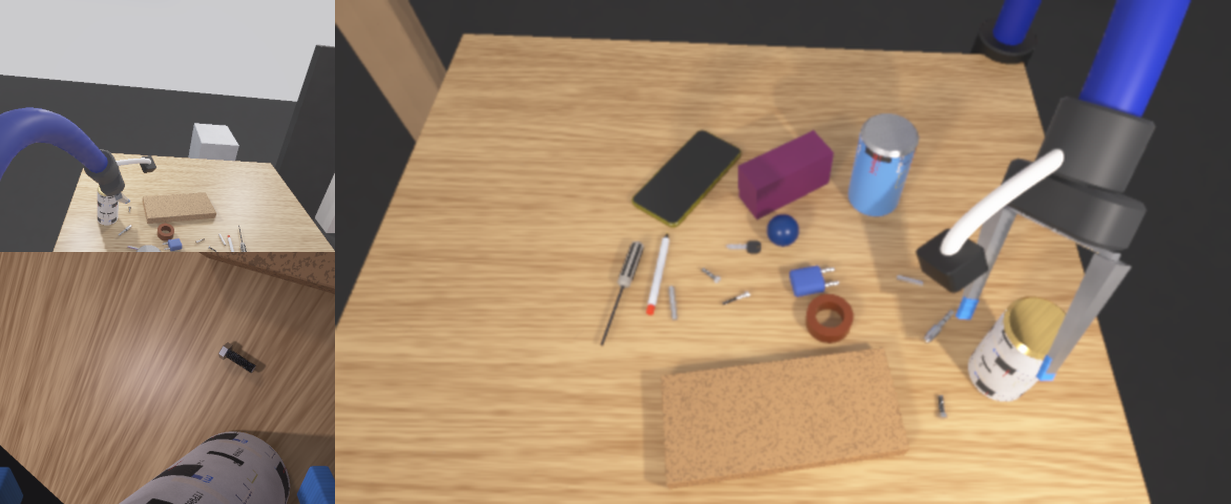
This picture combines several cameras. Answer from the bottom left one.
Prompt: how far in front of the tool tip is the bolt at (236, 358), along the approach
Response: About 103 millimetres

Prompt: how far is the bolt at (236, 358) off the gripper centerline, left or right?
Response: Right: 46 millimetres

